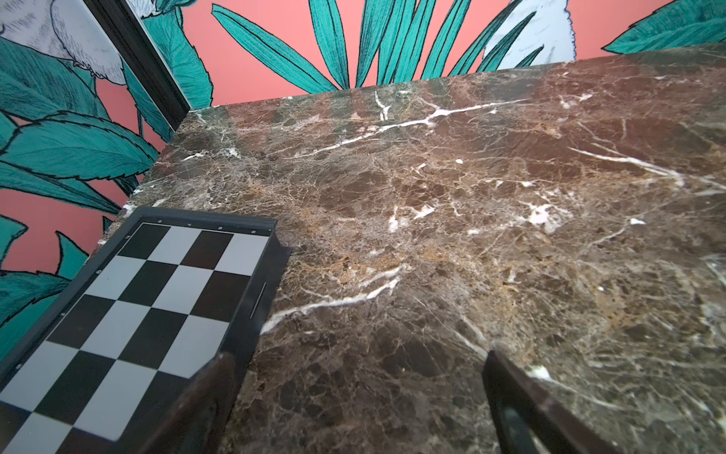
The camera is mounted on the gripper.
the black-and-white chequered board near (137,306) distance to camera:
15 cm
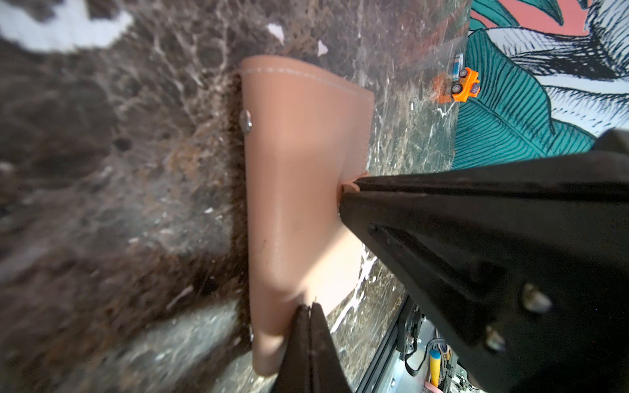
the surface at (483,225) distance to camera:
6 cm
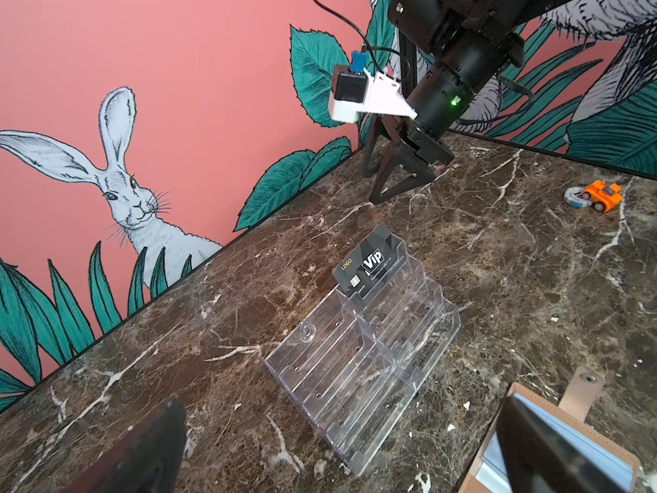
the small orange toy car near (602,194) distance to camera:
45 cm
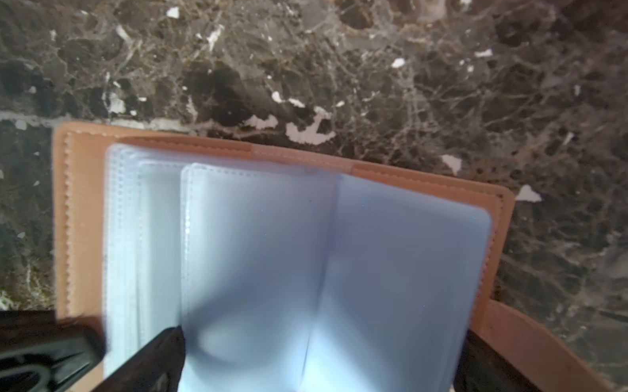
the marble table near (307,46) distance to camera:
11 cm
